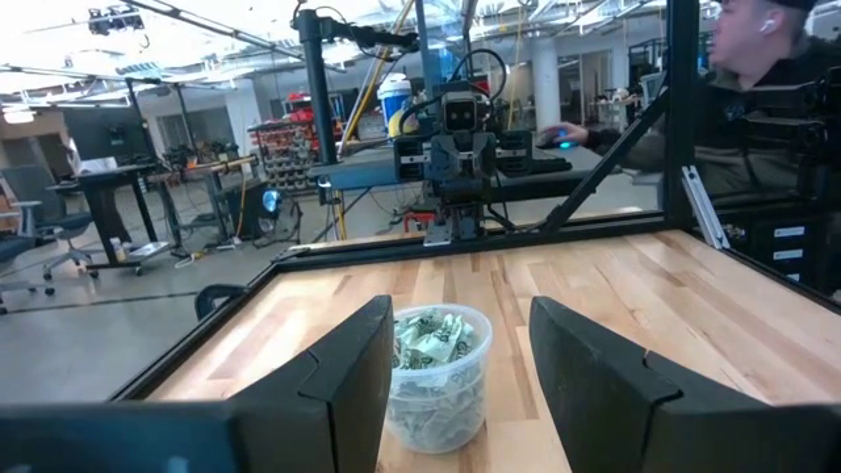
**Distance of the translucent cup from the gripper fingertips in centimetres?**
17.8cm

